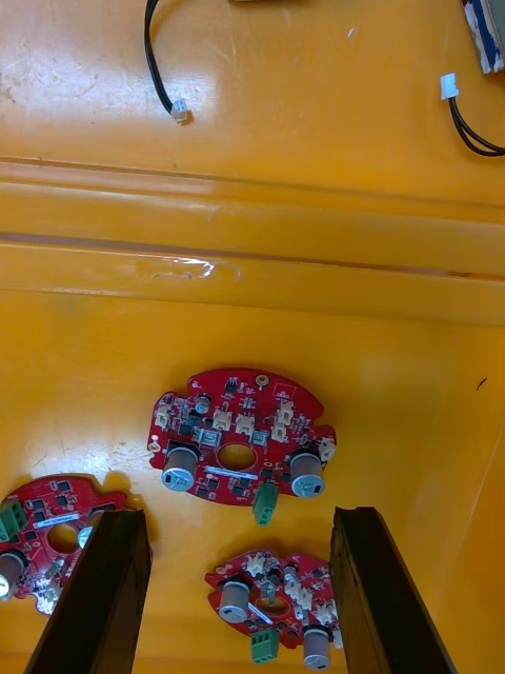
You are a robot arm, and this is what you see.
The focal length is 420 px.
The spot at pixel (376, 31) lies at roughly 15.7 cm from the camera.
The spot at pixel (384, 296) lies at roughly 12.6 cm from the camera.
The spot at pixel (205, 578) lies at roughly 24.6 cm from the camera.
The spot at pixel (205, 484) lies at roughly 22.3 cm from the camera.
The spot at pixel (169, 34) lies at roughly 15.7 cm from the camera.
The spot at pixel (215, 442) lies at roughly 20.7 cm from the camera.
